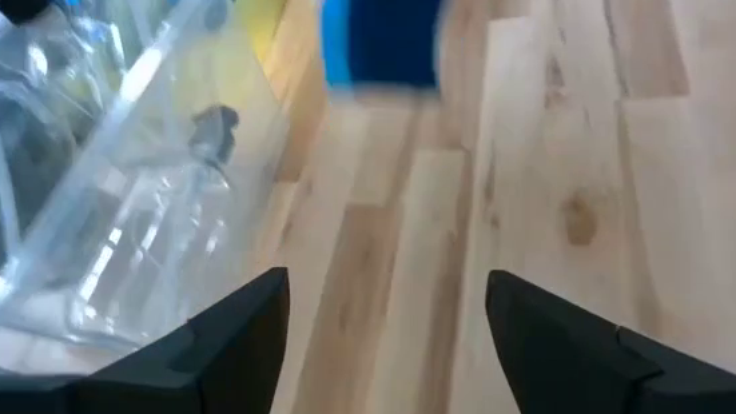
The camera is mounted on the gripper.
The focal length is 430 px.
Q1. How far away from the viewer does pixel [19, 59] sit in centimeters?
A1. 25.6 centimeters.

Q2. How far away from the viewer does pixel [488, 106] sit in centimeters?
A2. 35.4 centimeters.

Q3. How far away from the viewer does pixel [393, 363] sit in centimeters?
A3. 25.1 centimeters.

